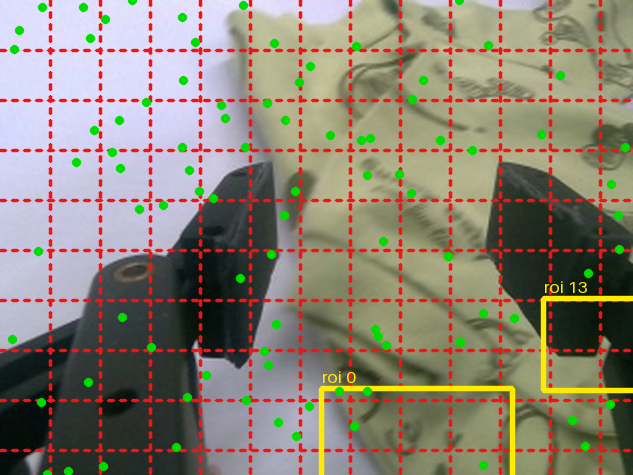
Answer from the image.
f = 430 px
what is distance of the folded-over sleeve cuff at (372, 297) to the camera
127 millimeters

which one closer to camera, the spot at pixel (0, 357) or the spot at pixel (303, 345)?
the spot at pixel (0, 357)

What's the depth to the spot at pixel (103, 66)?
188 millimeters

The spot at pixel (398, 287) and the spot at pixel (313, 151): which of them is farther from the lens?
the spot at pixel (313, 151)

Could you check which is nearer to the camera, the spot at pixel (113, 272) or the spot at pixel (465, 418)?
the spot at pixel (113, 272)

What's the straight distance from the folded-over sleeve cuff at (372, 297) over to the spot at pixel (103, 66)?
151 millimeters

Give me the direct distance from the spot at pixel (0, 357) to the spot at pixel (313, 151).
118 millimeters

